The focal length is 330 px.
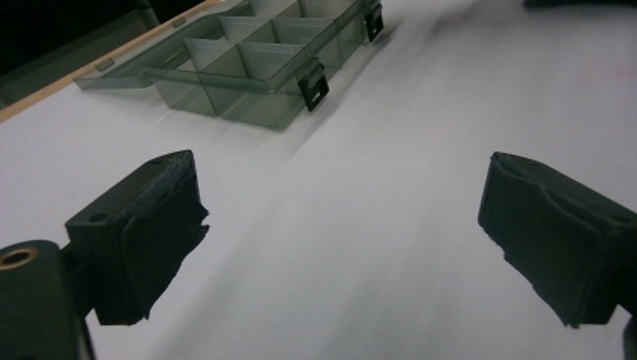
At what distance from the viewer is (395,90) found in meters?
0.251

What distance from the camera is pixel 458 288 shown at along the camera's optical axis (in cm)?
13.7

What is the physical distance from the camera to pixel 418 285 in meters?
0.141

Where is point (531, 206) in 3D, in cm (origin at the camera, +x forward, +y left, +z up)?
(7.5, -5.0, -0.6)

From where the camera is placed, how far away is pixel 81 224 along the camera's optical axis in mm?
61

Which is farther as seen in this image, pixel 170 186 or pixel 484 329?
pixel 484 329

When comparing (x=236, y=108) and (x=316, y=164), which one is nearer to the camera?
(x=316, y=164)

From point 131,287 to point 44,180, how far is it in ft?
0.807

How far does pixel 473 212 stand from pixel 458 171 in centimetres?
2.9

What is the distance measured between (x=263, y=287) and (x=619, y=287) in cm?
12.6

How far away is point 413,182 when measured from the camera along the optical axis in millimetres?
184

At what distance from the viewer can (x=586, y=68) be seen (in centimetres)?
23.3

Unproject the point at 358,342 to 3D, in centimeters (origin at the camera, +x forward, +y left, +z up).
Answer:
(12.8, -1.6, -6.4)

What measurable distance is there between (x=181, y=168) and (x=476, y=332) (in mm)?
121

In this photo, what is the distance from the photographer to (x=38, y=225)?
0.684 feet

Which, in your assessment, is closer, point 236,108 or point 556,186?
point 556,186

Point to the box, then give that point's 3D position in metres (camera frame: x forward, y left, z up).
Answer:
(248, 68), at (0.266, 0.057, 0.091)

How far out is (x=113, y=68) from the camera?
358 millimetres
